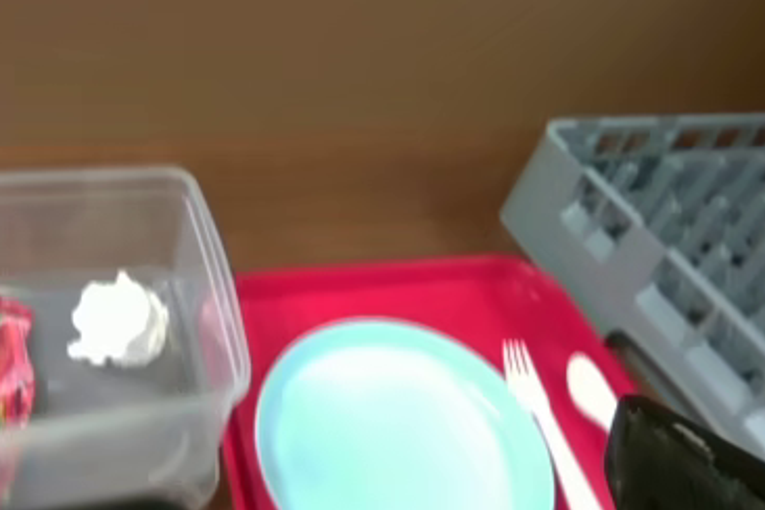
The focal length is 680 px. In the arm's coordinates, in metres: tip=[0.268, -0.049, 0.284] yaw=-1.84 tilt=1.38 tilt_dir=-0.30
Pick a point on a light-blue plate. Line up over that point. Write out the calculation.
Light-blue plate: pixel (404, 460)
Going straight down, the gripper lands: below the image
Error right in the image ≈ 0.118 m
Error up in the image ≈ 0.178 m
Image right, in the arm's axes = (cos(yaw), sin(yaw)) = (cos(-1.84), sin(-1.84)) = (-0.266, -0.964)
Image up, in the arm's axes = (-sin(yaw), cos(yaw)) = (0.964, -0.266)
Move = error right × image right + error up × image up = 0.118 × (-0.266, -0.964) + 0.178 × (0.964, -0.266) = (0.140, -0.161) m
Target = tip + move = (0.268, -0.049) + (0.140, -0.161) = (0.408, -0.210) m
Length of the move = √(0.140² + (-0.161)²) = 0.213 m
Lined up already (within 0.02 m)? 0.213 ≥ 0.02, so no
